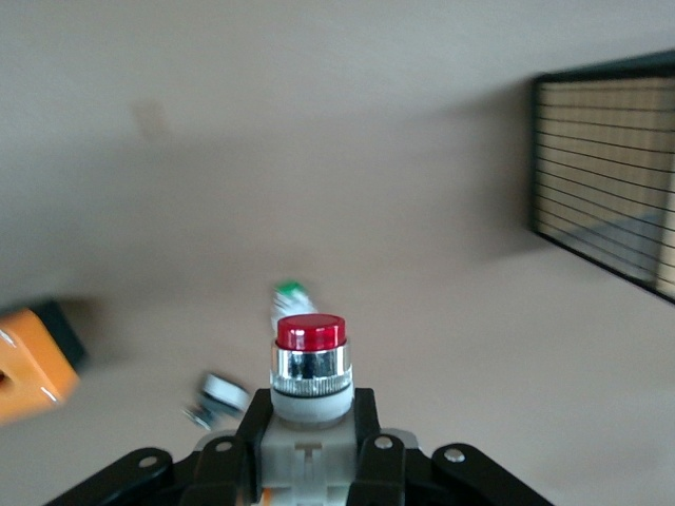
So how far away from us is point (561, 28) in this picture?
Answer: approximately 37cm
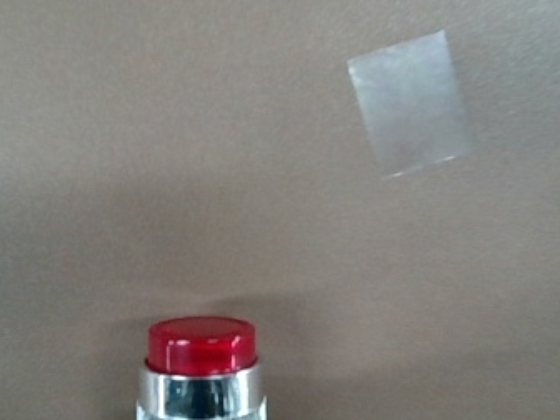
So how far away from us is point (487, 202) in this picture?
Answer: approximately 16cm
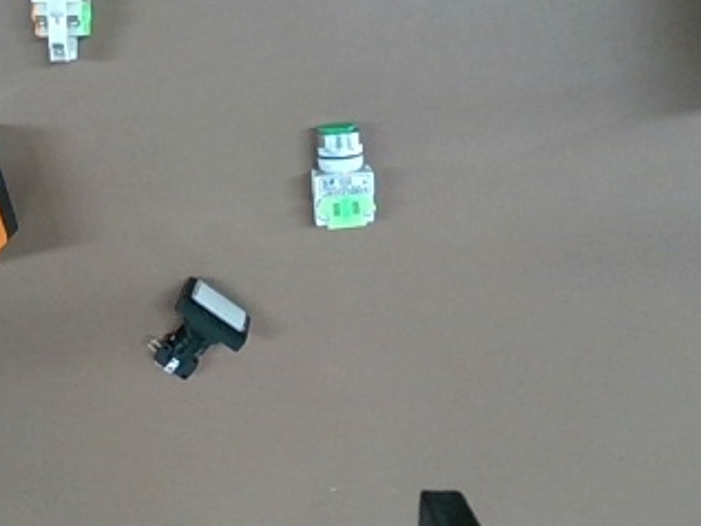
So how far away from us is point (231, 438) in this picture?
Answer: approximately 61cm
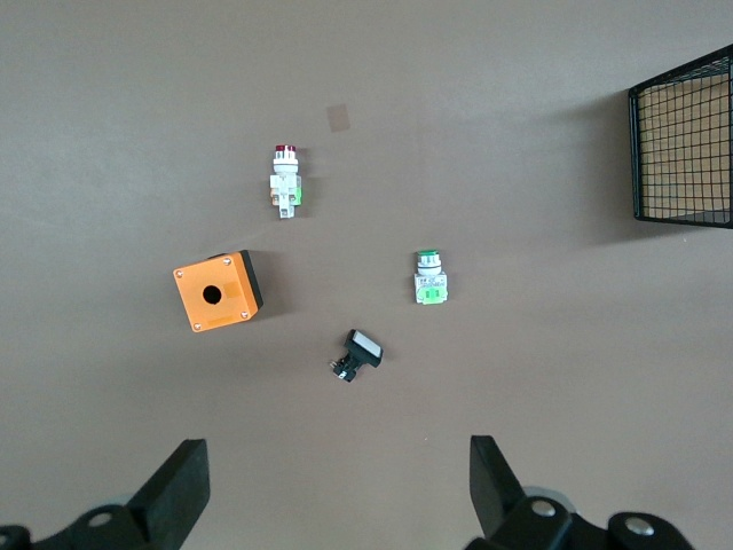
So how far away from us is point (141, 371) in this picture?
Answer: approximately 59cm
